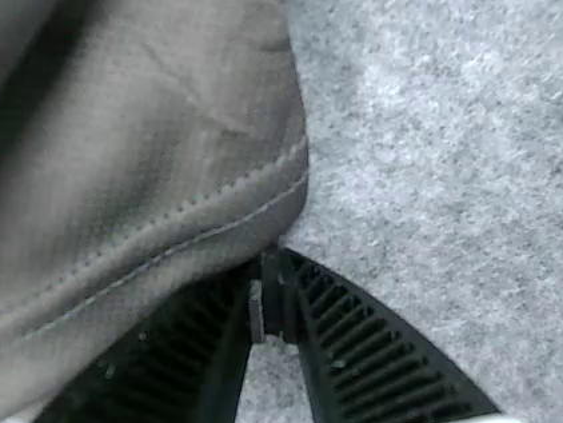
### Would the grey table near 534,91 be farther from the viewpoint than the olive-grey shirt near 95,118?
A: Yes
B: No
A

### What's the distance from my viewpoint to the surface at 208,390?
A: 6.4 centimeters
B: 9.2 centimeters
B

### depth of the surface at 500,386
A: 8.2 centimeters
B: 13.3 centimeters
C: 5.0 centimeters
B

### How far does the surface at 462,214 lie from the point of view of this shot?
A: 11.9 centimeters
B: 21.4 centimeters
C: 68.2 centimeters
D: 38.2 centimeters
A

